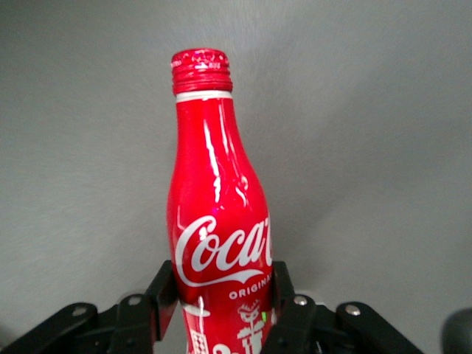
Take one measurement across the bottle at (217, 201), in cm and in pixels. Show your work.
Physical span ≈ 4.4 cm
Edges: (167, 207), (265, 197)
Apparent span = √((265 − 167)² + (207 − 197)²) = 99 px
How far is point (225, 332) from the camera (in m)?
0.127
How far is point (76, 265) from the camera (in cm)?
21.4
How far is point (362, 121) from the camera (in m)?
0.218
